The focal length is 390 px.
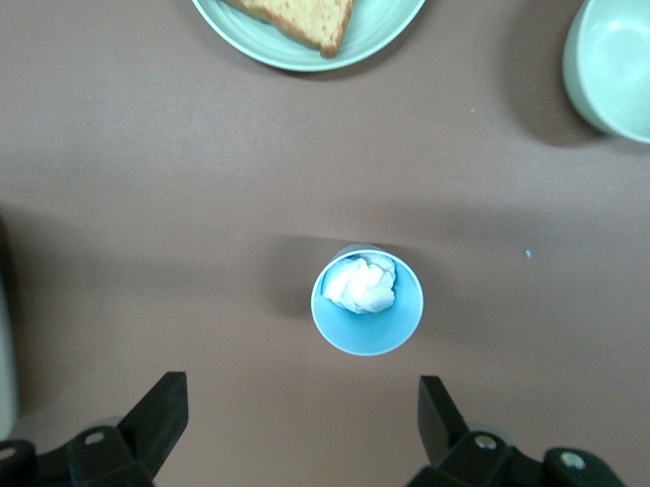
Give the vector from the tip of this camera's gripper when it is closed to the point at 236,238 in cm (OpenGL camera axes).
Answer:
(-7.1, 7.0, -18.2)

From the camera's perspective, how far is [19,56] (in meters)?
0.32

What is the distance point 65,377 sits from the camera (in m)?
0.37

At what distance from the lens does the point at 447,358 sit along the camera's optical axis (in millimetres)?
367

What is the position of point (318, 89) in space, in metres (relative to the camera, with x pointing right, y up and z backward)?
(-0.008, 0.130, -0.321)

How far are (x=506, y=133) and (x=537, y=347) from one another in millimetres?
197

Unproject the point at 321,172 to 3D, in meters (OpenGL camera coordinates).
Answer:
(-0.006, 0.064, -0.335)

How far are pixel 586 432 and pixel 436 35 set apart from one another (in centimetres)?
39.3

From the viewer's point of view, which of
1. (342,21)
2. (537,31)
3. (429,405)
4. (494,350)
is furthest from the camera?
(494,350)

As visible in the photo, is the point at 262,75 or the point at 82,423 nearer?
the point at 262,75

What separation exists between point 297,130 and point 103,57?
0.17 metres

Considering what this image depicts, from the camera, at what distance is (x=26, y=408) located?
381 millimetres

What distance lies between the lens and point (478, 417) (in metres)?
0.38

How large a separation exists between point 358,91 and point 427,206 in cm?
11.2

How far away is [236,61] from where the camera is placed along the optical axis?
31.8cm

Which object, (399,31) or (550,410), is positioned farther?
(550,410)

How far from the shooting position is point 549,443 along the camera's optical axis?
1.253 feet

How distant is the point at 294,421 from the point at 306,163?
0.24 metres

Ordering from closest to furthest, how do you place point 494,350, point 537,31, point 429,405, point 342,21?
point 429,405 < point 342,21 < point 537,31 < point 494,350

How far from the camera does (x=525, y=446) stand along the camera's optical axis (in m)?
0.38

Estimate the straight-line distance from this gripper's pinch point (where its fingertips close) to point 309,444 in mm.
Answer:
258

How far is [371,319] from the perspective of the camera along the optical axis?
1.055 ft

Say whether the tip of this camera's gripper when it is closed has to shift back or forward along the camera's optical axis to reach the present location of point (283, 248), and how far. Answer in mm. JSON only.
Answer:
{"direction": "forward", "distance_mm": 184}

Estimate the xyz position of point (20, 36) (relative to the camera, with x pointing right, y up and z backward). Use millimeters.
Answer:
(-247, 171, -316)

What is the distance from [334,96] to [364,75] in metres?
0.03

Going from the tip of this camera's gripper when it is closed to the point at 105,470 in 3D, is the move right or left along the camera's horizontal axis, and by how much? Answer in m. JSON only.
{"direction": "left", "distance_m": 0.039}
